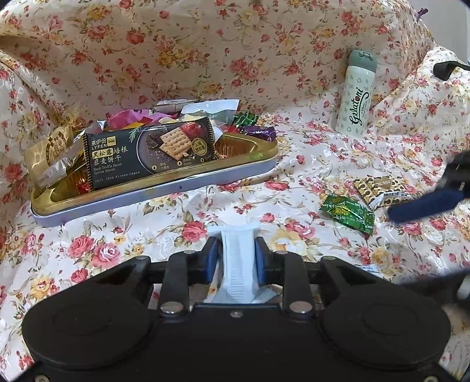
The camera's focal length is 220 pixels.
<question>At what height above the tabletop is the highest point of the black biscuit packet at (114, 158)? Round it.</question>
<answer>0.07 m</answer>
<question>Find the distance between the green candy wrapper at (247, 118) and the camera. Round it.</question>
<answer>0.29 m</answer>
